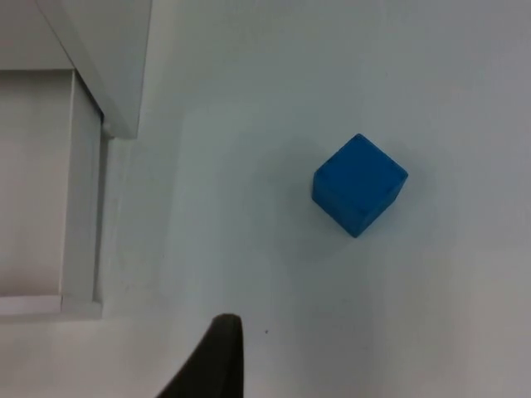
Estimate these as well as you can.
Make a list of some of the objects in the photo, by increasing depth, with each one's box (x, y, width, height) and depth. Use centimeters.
blue cube: [312, 134, 96, 103]; 35.7 cm
white drawer box: [0, 70, 101, 245]; 42.0 cm

